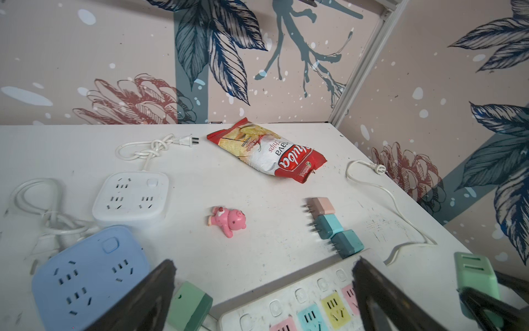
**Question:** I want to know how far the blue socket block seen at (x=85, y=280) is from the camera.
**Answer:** 216 mm

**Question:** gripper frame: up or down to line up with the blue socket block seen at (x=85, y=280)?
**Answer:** down

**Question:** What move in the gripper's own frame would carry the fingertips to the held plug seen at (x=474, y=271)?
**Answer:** right by 203 mm, down by 80 mm, forward by 51 mm

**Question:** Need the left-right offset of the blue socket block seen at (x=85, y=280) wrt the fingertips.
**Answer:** left by 205 mm

